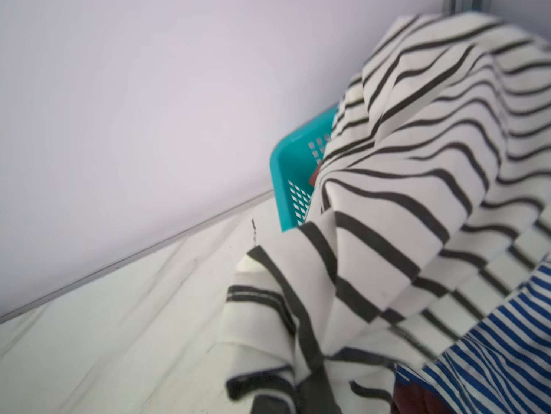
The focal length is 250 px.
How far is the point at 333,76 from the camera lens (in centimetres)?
30.0

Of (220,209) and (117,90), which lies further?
(220,209)

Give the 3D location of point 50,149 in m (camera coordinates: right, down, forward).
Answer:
(-0.276, -0.067, 0.327)

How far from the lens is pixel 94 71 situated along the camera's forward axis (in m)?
0.26

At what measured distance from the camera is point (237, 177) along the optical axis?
0.42 metres

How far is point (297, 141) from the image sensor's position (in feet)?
0.98

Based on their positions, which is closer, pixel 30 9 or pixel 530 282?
pixel 530 282

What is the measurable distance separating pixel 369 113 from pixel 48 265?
66.5 cm

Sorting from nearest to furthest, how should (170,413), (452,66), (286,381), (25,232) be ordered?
(286,381)
(452,66)
(170,413)
(25,232)

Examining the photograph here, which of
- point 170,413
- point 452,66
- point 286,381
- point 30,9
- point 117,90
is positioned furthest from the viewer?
point 170,413

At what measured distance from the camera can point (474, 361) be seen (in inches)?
6.14

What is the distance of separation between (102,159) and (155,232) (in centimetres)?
19.0

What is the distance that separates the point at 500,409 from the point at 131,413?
442mm

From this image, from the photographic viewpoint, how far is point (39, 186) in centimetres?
37.2

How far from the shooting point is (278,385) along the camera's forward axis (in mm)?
68

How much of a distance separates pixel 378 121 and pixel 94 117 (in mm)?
310

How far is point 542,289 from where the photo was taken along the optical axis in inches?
6.45

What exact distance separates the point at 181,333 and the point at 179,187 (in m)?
0.21

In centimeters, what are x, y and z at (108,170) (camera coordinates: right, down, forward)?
(-23.2, -4.8, 36.6)

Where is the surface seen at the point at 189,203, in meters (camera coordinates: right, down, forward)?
(-0.151, -0.006, 0.454)

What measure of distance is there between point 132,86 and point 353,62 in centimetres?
25.0

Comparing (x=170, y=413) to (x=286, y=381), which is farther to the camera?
(x=170, y=413)

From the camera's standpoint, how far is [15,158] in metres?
0.33
